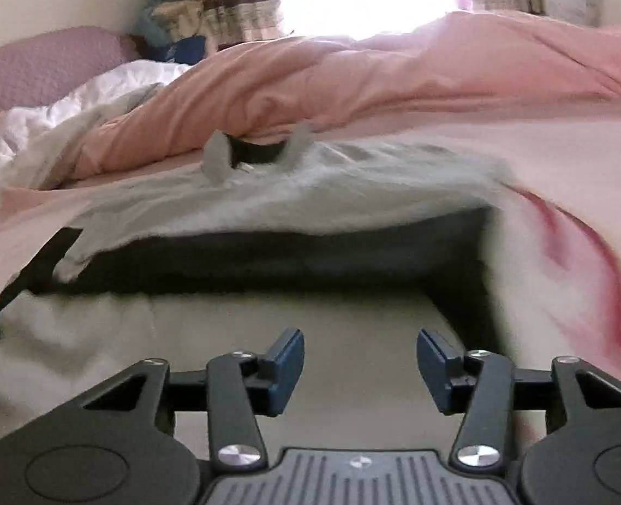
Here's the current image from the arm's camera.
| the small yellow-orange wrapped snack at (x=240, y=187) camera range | Not in view. |
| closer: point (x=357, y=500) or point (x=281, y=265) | Point (x=357, y=500). |
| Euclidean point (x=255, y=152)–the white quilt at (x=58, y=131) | 63.6 centimeters. |
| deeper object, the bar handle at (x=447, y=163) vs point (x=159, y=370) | Not found. |
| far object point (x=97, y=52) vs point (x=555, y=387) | Point (x=97, y=52). |
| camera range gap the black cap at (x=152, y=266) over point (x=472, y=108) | No black cap in view. |
